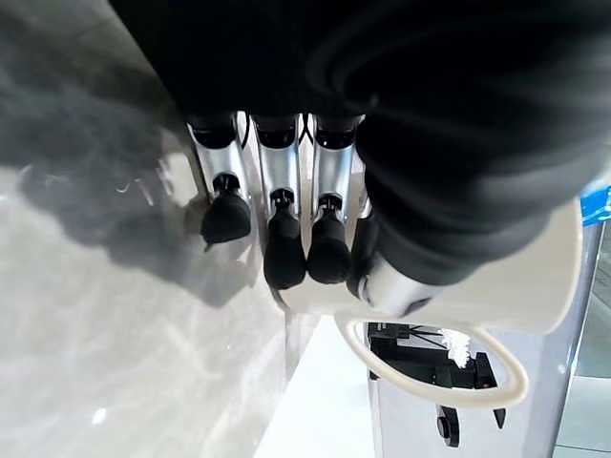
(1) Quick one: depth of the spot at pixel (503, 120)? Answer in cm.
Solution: 4.8
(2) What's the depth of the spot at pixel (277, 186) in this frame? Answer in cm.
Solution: 12.5
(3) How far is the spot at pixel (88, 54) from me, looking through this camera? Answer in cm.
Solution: 8.1
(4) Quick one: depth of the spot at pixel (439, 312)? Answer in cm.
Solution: 16.1
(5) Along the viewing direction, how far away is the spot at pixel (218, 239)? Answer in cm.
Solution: 11.5
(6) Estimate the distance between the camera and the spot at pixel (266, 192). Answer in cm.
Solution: 12.8
